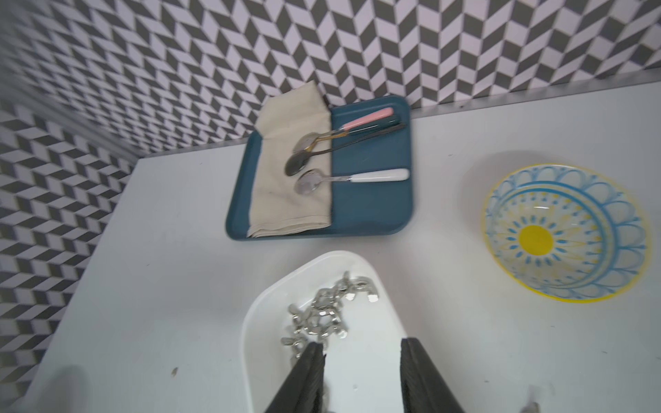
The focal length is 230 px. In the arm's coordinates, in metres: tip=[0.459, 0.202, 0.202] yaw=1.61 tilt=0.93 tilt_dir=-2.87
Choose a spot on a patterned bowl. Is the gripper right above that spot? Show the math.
Patterned bowl: pixel (568, 237)
Going straight down, the gripper lands at: (392, 334)
Gap right in the picture ≈ 0.184 m
Gap up in the picture ≈ 0.086 m
Picture right, in the arm's axes = (cos(yaw), sin(yaw)) = (cos(1.61), sin(1.61)) = (-0.039, 0.999)
Picture up, in the arm's axes = (-sin(yaw), cos(yaw)) = (-0.999, -0.039)
Move = gap right × picture right + gap up × picture up = 0.184 × (-0.039, 0.999) + 0.086 × (-0.999, -0.039) = (-0.093, 0.180) m
Target = tip + move = (0.459, 0.202) + (-0.093, 0.180) = (0.366, 0.382) m
Distance to move = √((-0.093)² + 0.180²) = 0.203 m
Lined up (within 0.02 m)? 0.203 ≥ 0.02, so no
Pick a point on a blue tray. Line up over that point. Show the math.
Blue tray: pixel (373, 208)
Going straight down, the gripper lands at: (392, 334)
Gap right in the picture ≈ -0.013 m
Gap up in the picture ≈ 0.144 m
Picture right, in the arm's axes = (cos(yaw), sin(yaw)) = (cos(1.61), sin(1.61)) = (-0.039, 0.999)
Picture up, in the arm's axes = (-sin(yaw), cos(yaw)) = (-0.999, -0.039)
Move = gap right × picture right + gap up × picture up = -0.013 × (-0.039, 0.999) + 0.144 × (-0.999, -0.039) = (-0.143, -0.019) m
Target = tip + move = (0.459, 0.202) + (-0.143, -0.019) = (0.316, 0.183) m
Distance to move = √((-0.143)² + (-0.019)²) = 0.144 m
Lined up before moving (within 0.02 m)? 0.144 ≥ 0.02, so no
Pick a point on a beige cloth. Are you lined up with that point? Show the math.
Beige cloth: pixel (294, 114)
Going straight down, the gripper lands at: (392, 334)
Gap right in the picture ≈ -0.132 m
Gap up in the picture ≈ 0.309 m
Picture right, in the arm's axes = (cos(yaw), sin(yaw)) = (cos(1.61), sin(1.61)) = (-0.039, 0.999)
Picture up, in the arm's axes = (-sin(yaw), cos(yaw)) = (-0.999, -0.039)
Move = gap right × picture right + gap up × picture up = -0.132 × (-0.039, 0.999) + 0.309 × (-0.999, -0.039) = (-0.304, -0.144) m
Target = tip + move = (0.459, 0.202) + (-0.304, -0.144) = (0.155, 0.058) m
Distance to move = √((-0.304)² + (-0.144)²) = 0.336 m
Lined up (within 0.02 m)? 0.336 ≥ 0.02, so no
